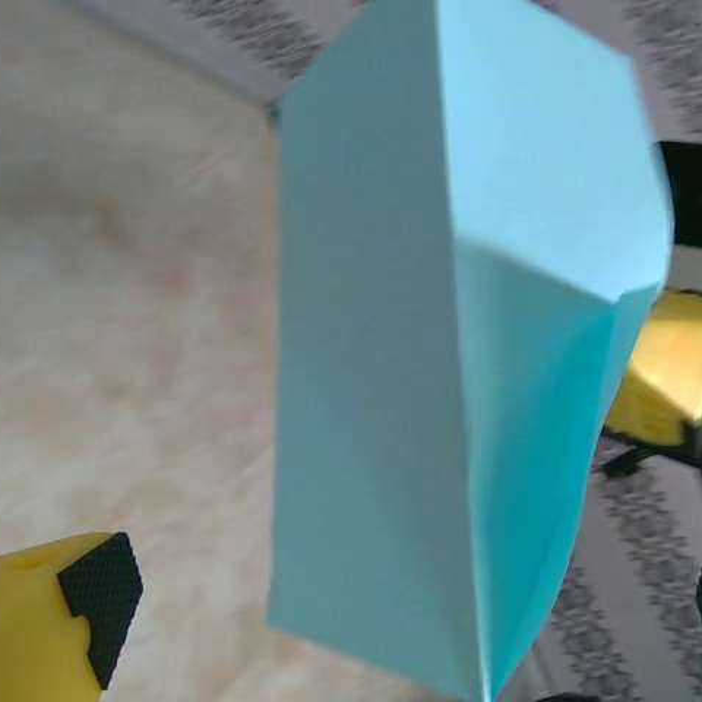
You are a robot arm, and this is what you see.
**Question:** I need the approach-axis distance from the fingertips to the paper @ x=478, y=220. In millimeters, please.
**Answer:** 70 millimeters

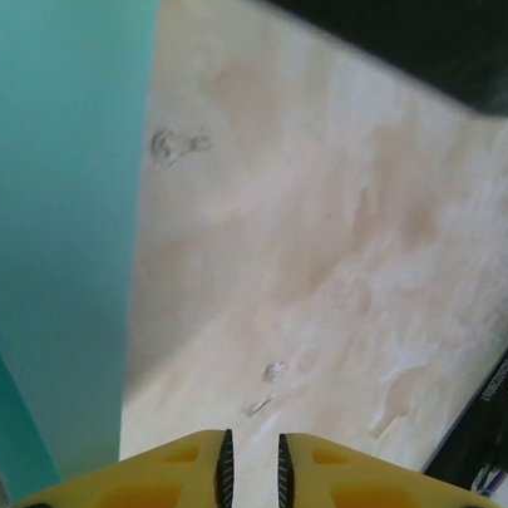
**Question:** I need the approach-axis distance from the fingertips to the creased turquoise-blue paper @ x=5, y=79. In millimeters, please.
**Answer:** 7 millimeters

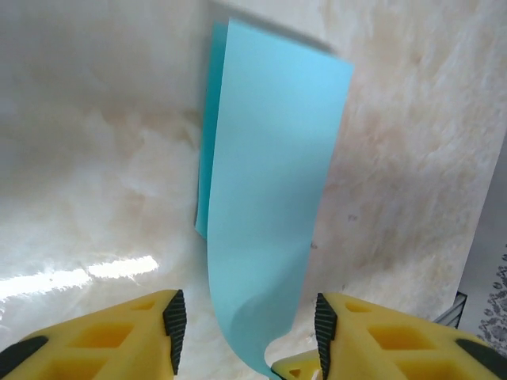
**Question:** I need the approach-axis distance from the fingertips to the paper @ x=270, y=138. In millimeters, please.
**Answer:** 107 millimeters

